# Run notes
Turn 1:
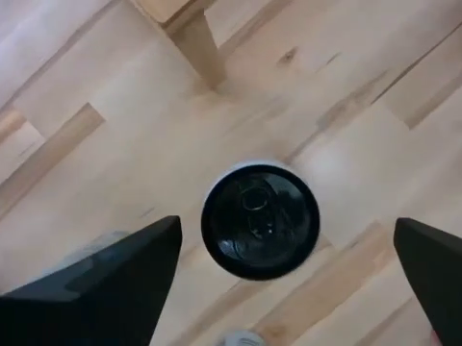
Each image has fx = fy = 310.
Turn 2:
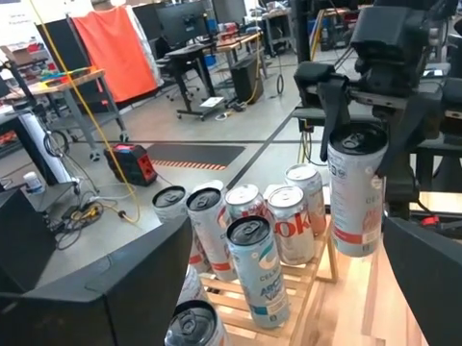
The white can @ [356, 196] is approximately 5.1 cm in width.
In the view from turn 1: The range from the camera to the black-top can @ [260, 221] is 14.1 cm.
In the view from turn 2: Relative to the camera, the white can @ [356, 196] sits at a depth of 31.0 cm.
